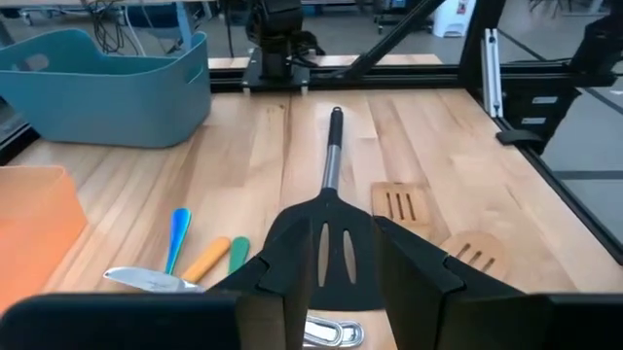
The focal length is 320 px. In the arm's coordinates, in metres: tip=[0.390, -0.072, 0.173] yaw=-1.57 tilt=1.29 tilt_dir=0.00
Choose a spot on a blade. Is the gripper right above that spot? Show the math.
Blade: pixel (152, 281)
Where the gripper would land: below the image
Gap right in the image ≈ -0.152 m
Gap up in the image ≈ 0.091 m
Image right, in the arm's axes = (cos(yaw), sin(yaw)) = (cos(-1.57), sin(-1.57)) = (0.001, -1.000)
Image up, in the arm's axes = (-sin(yaw), cos(yaw)) = (1.000, 0.001)
Move = gap right × image right + gap up × image up = -0.152 × (0.001, -1.000) + 0.091 × (1.000, 0.001) = (0.091, 0.152) m
New position = tip + move = (0.390, -0.072) + (0.091, 0.152) = (0.481, 0.080) m
Length of the move = √(0.091² + 0.152²) = 0.177 m
Lined up (within 0.02 m)? 0.177 ≥ 0.02, so no
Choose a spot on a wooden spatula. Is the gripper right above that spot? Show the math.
Wooden spatula: pixel (474, 247)
Where the gripper would land: below the image
Gap right in the image ≈ 0.153 m
Gap up in the image ≈ 0.137 m
Image right, in the arm's axes = (cos(yaw), sin(yaw)) = (cos(-1.57), sin(-1.57)) = (0.001, -1.000)
Image up, in the arm's axes = (-sin(yaw), cos(yaw)) = (1.000, 0.001)
Move = gap right × image right + gap up × image up = 0.153 × (0.001, -1.000) + 0.137 × (1.000, 0.001) = (0.137, -0.153) m
New position = tip + move = (0.390, -0.072) + (0.137, -0.153) = (0.527, -0.225) m
Length of the move = √(0.137² + (-0.153)²) = 0.205 m
Lined up (within 0.02 m)? 0.205 ≥ 0.02, so no
